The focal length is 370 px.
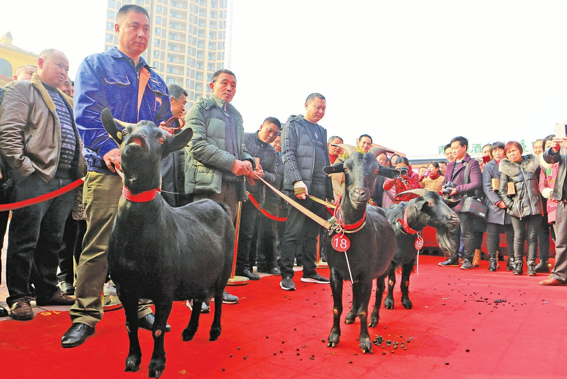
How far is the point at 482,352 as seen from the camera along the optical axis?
111 inches

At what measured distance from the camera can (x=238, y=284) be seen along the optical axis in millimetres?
5090

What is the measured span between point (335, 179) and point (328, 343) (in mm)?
3912

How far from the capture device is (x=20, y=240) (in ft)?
11.3

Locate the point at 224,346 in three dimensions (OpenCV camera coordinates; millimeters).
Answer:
(-437, 1168, 2770)

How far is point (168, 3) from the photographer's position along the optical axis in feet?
257

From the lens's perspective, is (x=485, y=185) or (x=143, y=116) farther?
(x=485, y=185)

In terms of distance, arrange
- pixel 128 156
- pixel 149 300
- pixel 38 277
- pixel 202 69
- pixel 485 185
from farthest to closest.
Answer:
1. pixel 202 69
2. pixel 485 185
3. pixel 38 277
4. pixel 149 300
5. pixel 128 156

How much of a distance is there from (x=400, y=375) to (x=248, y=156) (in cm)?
281

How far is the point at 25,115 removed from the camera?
3572 millimetres

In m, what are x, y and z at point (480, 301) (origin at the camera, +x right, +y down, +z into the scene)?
(2.40, 1.36, 4.53)

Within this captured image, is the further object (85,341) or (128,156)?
(85,341)

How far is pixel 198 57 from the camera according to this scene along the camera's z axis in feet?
262

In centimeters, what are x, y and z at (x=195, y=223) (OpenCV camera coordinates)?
(-65, 25, 277)

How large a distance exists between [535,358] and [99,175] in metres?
3.52

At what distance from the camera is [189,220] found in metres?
2.73

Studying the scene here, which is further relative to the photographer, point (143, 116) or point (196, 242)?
point (143, 116)

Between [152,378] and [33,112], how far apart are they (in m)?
2.89

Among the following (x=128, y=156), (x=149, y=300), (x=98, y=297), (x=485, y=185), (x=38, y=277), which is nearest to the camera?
(x=128, y=156)

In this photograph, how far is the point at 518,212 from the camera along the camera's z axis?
6.89m

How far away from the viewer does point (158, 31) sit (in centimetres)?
7525

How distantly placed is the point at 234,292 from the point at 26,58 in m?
33.8

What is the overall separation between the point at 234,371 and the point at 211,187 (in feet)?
6.95
